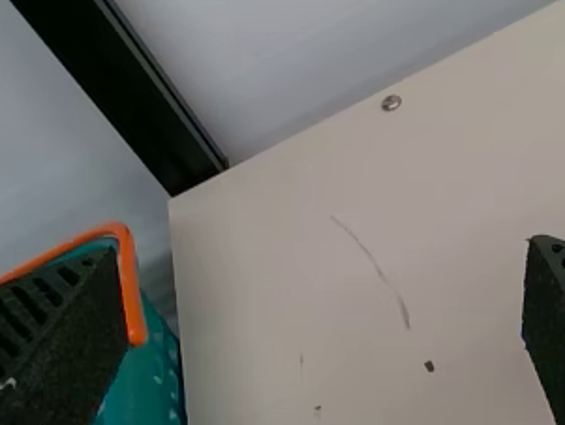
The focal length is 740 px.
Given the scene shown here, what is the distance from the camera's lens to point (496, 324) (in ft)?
1.09

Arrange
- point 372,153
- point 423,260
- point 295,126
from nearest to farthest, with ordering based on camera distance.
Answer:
point 423,260 → point 372,153 → point 295,126

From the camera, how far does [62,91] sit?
518 millimetres

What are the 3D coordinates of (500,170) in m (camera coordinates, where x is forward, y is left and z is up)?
(0.394, -0.120, 0.023)

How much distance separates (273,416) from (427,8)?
30.8 cm

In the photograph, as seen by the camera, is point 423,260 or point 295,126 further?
point 295,126

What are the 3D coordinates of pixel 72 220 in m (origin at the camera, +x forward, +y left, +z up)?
(0.587, 0.160, -0.007)

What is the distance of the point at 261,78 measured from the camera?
0.53 meters

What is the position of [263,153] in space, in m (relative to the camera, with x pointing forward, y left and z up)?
(0.507, 0.011, 0.040)

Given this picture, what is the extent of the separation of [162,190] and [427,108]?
0.22 metres

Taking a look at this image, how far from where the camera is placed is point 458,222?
1.256 ft

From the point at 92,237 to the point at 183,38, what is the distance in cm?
15.2

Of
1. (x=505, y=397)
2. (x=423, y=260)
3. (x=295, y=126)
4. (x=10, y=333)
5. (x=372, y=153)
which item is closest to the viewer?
(x=10, y=333)

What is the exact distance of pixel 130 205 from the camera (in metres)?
0.58

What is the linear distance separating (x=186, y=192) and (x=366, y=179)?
13.9 centimetres

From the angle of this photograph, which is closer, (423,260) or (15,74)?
(423,260)

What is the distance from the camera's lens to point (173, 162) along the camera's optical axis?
515mm

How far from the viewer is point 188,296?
0.44 metres

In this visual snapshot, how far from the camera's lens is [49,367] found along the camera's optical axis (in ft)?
0.36

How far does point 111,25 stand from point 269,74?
0.12 metres

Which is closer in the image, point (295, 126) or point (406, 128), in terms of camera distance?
point (406, 128)

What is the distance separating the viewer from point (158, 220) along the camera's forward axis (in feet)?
1.95

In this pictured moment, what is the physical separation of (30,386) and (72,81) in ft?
1.43
